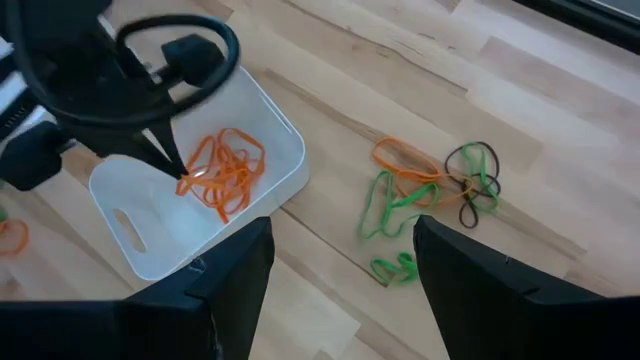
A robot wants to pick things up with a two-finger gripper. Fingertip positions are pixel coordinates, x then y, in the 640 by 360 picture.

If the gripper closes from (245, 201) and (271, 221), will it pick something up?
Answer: Yes

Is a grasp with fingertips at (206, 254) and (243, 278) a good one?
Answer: No

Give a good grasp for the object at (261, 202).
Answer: [[256, 197], [273, 216]]

